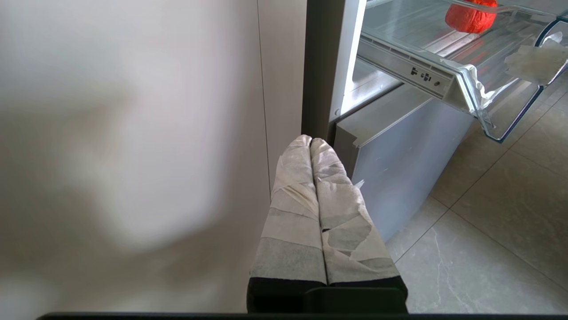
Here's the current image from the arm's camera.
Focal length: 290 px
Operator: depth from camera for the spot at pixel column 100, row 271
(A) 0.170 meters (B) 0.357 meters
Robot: B
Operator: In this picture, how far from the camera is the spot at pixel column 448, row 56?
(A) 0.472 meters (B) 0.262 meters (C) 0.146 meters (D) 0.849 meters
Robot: A
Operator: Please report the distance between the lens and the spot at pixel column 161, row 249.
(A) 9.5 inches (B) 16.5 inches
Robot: B
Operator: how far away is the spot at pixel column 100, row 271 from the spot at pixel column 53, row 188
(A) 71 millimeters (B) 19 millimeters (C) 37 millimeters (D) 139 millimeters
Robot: D
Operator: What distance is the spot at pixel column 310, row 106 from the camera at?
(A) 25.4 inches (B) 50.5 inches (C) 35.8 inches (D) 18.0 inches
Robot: D
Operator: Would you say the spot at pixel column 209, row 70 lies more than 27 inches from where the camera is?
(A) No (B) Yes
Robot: A
